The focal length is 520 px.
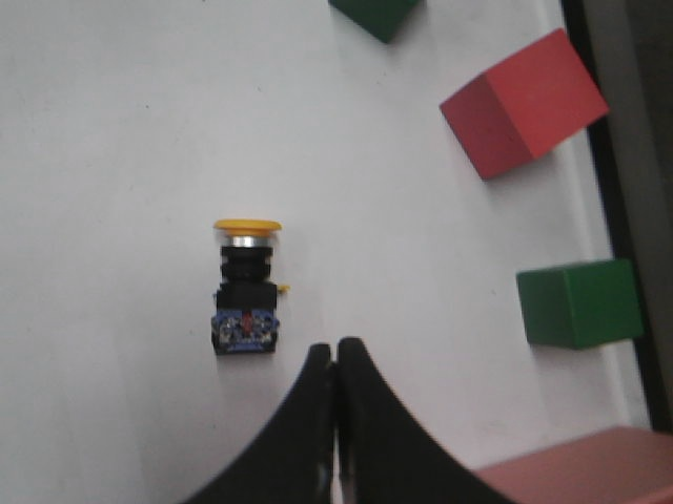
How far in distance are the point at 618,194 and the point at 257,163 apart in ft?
0.80

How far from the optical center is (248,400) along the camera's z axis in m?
0.30

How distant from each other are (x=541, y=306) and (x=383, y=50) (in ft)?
0.63

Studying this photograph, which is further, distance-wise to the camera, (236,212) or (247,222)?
(236,212)

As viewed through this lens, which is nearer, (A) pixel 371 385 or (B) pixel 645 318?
(A) pixel 371 385

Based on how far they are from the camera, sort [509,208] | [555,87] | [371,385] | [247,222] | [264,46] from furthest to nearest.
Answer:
[509,208]
[264,46]
[555,87]
[247,222]
[371,385]

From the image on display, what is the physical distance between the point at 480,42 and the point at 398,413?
0.33 meters

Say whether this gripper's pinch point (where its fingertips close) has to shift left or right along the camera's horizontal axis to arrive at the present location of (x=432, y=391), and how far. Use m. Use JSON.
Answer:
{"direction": "right", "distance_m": 0.061}

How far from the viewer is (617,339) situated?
0.31m

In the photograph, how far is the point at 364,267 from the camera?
32.8 cm

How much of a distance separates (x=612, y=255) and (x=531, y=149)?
130 millimetres

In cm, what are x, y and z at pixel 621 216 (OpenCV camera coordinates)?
(19.9, -1.6, 36.0)

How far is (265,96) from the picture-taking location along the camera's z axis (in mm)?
321

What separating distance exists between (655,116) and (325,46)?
0.666 ft

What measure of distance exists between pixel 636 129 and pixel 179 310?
300 millimetres

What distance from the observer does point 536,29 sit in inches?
14.52

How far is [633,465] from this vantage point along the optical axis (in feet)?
0.96

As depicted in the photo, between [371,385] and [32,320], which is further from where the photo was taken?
[32,320]

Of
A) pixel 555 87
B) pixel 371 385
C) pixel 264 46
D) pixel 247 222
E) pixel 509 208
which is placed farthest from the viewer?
pixel 509 208

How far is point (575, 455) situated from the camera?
0.33m

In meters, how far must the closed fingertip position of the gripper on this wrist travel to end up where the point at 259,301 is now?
0.17

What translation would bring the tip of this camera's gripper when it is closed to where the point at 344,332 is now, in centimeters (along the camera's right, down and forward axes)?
(0.4, 2.6, 20.5)

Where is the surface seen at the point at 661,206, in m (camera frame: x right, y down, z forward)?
(0.199, -0.020, 0.316)

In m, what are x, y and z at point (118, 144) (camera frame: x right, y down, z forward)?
(-0.123, -0.055, 0.299)

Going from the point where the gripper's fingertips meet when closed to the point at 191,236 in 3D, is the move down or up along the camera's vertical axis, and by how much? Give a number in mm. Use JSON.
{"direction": "up", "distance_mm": 34}

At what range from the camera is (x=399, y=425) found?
0.258 ft

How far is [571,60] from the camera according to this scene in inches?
11.85
